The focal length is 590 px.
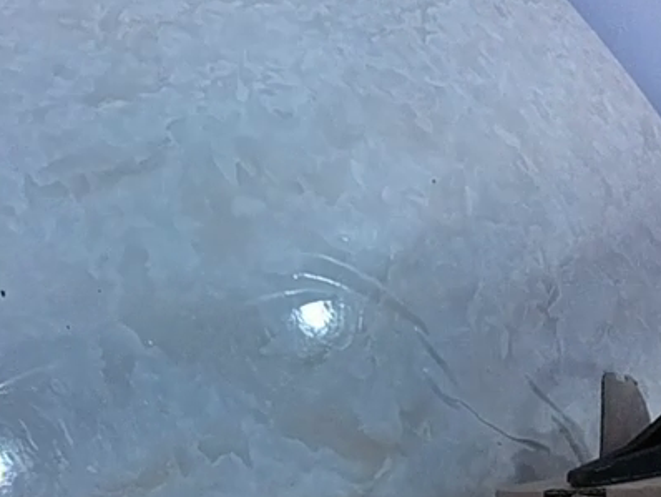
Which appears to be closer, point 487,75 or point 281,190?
point 281,190

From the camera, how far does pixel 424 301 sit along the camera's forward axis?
0.32m

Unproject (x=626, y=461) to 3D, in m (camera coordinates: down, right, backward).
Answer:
(0.063, 0.091, -0.154)

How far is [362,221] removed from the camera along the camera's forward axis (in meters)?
0.33

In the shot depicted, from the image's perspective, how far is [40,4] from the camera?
12.14 inches

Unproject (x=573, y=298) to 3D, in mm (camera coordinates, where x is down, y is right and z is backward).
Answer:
(32, 166, -376)

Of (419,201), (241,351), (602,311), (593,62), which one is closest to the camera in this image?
(241,351)

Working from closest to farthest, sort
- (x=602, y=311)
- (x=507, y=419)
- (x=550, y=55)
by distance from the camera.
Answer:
(x=507, y=419), (x=602, y=311), (x=550, y=55)

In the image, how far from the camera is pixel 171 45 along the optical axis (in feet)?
1.09

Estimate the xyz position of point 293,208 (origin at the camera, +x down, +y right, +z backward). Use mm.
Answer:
(-21, -20, -310)

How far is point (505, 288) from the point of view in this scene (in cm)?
35.1

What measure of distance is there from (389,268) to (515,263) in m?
0.10

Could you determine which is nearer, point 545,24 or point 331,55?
point 331,55

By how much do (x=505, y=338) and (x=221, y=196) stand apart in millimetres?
180

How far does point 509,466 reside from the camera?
0.29 m

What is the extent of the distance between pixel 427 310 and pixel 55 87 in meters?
0.24

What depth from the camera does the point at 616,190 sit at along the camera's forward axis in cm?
46.9

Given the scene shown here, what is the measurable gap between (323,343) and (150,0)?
244 mm

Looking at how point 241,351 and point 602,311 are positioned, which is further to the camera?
point 602,311

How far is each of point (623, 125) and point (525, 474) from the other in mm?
397

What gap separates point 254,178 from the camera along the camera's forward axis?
310 millimetres

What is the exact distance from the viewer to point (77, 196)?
10.30 inches

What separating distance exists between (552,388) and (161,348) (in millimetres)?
227
